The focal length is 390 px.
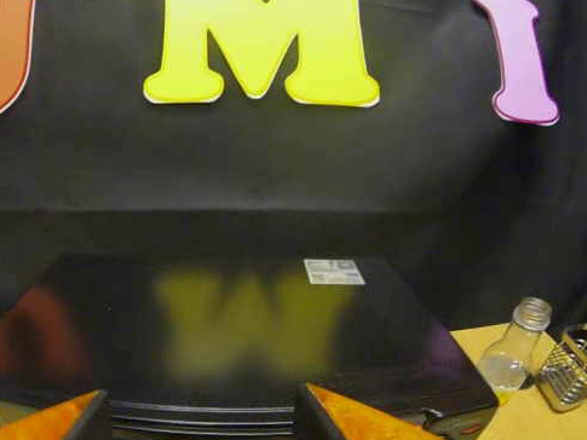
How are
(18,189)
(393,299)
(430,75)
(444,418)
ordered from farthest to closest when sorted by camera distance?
1. (430,75)
2. (18,189)
3. (393,299)
4. (444,418)

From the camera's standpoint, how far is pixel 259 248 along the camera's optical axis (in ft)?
1.707

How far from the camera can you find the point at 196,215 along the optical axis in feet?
1.624

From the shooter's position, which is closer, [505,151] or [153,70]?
[153,70]

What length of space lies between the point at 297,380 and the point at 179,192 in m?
0.363

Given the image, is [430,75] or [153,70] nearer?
[153,70]

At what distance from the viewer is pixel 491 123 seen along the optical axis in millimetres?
536

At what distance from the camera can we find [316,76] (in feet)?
1.589

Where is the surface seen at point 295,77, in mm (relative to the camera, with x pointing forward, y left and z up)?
(479, -11, 211)

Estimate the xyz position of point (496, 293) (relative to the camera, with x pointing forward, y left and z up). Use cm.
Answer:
(64.5, -39.0, -14.6)

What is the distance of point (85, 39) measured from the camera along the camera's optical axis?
40.9cm

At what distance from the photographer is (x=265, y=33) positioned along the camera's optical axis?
0.460 metres

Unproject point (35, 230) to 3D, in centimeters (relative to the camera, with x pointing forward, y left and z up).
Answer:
(45.5, 35.8, -1.4)

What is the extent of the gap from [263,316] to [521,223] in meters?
0.563

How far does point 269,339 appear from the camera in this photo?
21.9 centimetres

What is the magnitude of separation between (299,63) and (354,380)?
439 millimetres

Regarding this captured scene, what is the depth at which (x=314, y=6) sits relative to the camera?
0.465 metres

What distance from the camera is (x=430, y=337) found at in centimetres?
22.7

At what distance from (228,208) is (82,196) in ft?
0.649

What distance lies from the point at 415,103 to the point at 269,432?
1.647 feet

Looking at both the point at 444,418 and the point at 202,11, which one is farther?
the point at 202,11

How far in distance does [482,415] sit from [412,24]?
0.552 m

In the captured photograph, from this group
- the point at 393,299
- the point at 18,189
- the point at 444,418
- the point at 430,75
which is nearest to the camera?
the point at 444,418
